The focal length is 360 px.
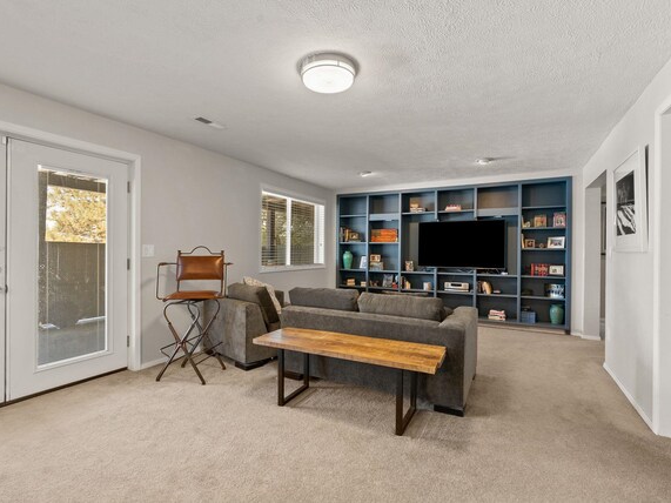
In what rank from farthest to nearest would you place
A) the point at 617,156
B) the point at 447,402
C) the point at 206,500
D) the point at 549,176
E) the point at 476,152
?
1. the point at 549,176
2. the point at 476,152
3. the point at 617,156
4. the point at 447,402
5. the point at 206,500

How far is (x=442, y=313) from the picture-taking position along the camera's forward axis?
282 cm

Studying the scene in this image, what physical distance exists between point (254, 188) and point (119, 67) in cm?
267

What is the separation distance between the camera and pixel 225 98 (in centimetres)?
276

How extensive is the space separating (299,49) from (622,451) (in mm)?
3044

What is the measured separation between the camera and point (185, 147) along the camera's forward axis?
3907mm

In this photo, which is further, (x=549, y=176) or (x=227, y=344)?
(x=549, y=176)

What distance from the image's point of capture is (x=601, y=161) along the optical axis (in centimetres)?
389

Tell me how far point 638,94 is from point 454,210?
3355mm

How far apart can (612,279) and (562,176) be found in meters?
2.33

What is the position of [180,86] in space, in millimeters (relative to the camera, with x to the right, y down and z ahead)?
(-1122, -1193, 2562)

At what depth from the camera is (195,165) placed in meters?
4.04

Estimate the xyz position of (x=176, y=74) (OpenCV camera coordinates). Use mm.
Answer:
(-1071, -1192, 2391)

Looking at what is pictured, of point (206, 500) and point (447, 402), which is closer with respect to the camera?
point (206, 500)

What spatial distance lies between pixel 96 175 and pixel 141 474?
2.51 metres

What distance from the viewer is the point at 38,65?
227cm

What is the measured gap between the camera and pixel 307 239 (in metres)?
6.39

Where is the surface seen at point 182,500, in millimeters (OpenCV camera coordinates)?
(-727, 1182, 1686)

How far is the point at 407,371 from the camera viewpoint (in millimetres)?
2669

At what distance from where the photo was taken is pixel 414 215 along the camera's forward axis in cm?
655

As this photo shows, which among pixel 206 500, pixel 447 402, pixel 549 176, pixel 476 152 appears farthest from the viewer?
pixel 549 176

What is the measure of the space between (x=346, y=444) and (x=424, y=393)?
2.50ft

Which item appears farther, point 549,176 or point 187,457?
point 549,176
